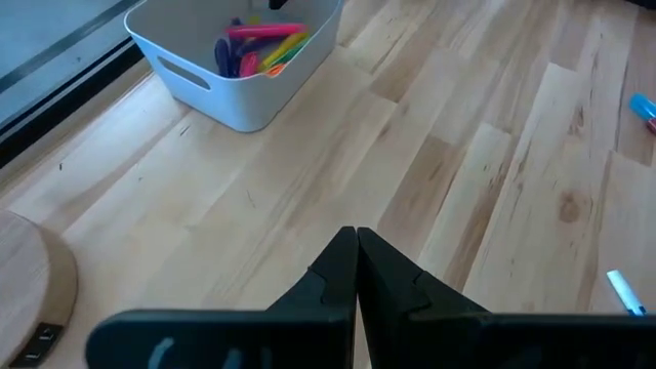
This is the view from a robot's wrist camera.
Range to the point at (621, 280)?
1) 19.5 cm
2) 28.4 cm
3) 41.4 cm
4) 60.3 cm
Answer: 2
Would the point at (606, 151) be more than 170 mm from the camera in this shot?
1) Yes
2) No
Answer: 1
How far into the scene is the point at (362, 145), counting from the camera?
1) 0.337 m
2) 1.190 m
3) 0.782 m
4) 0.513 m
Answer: 1
